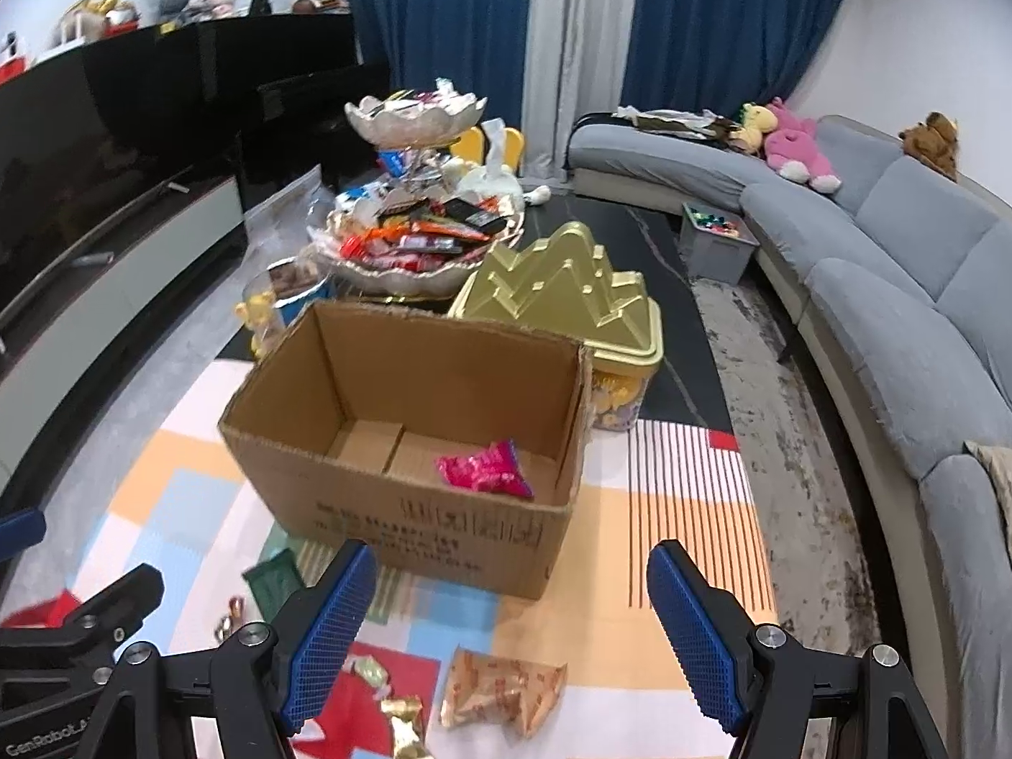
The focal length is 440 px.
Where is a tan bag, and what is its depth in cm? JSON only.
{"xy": [498, 688], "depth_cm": 25.8}
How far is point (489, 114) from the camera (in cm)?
206.9
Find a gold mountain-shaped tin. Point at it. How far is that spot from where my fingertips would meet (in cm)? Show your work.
Where the fingertips would meet: pixel (515, 544), depth ≈ 12.9 cm
Gold mountain-shaped tin: pixel (567, 301), depth ≈ 38.6 cm
Forward = object depth - fingertip depth = 38.6 - 12.9 = 25.7 cm
Right of the fingertips ≈ 4.9 cm
Down from the fingertips ≈ -14.6 cm
Straight-line distance = sqrt(forward^2 + right^2 + down^2) = sqrt(25.7^2 + 4.9^2 + (-14.6)^2) = 30.0 cm
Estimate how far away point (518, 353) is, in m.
0.340
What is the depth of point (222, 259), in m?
1.456
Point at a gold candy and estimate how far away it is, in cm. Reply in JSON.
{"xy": [408, 726], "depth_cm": 25.6}
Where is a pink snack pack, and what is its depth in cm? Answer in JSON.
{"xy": [487, 470], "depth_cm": 36.9}
